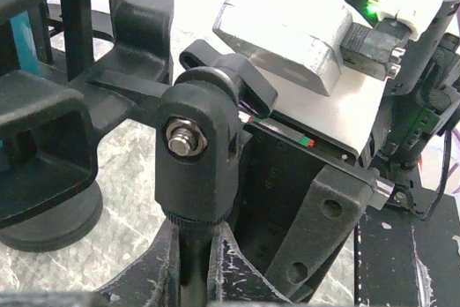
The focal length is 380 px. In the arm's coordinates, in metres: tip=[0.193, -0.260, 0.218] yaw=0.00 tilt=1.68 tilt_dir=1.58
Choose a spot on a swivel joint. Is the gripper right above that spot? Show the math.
Swivel joint: pixel (197, 156)
Going straight down, the gripper lands at: (202, 226)
Offset right in the image ≈ -0.005 m
Offset up in the image ≈ -0.019 m (measured in the arm's xy plane; from this camera angle, the point appears above the landing spot)
Image right, in the arm's axes = (cos(yaw), sin(yaw)) = (cos(0.00), sin(0.00)) = (1.000, 0.000)
Image up, in the arm's axes = (-sin(yaw), cos(yaw)) = (0.000, 1.000)
Move = offset right * image right + offset up * image up = -0.005 * (1.000, 0.000) + (-0.019) * (0.000, 1.000) = (-0.005, -0.019) m
New position = tip + move = (0.193, -0.260) + (-0.005, -0.019) = (0.188, -0.279) m
Distance to move = sqrt((-0.005)^2 + (-0.019)^2) = 0.01965 m
Lined up (within 0.02 m)? 0.01965 < 0.02, so yes
